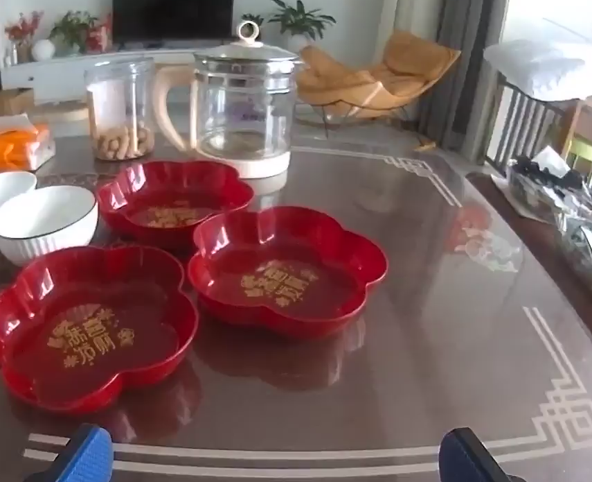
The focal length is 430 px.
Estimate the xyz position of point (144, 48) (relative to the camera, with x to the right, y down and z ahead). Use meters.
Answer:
(-1.048, -1.423, 2.730)

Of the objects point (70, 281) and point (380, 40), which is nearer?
point (70, 281)

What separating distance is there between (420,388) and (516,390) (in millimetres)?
95

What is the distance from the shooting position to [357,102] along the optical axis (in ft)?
6.335

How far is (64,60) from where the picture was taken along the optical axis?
2585mm

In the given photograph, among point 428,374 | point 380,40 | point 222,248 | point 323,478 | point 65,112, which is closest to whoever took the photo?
point 323,478

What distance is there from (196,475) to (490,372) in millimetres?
259

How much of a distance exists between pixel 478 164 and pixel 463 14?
0.949 m

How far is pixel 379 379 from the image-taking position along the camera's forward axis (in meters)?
0.318

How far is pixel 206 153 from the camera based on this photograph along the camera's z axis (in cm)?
60.9

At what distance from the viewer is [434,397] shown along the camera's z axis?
30.5cm

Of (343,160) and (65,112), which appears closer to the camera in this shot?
(343,160)

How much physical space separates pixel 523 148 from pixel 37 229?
7.572 ft

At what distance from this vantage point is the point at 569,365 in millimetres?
352

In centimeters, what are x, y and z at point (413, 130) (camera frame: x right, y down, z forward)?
(80.0, -77.3, 279.5)

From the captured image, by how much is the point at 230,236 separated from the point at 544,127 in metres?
2.020

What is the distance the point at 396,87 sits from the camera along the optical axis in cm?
210.7

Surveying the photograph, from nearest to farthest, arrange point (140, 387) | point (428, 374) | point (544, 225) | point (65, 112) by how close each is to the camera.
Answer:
point (140, 387), point (428, 374), point (544, 225), point (65, 112)

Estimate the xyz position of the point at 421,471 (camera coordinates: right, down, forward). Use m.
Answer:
(0.087, 0.151, 0.248)

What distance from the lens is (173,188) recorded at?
20.76 inches

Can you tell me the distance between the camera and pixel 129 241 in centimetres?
43.1

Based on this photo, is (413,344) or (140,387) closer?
(140,387)

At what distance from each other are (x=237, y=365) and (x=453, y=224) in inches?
15.09
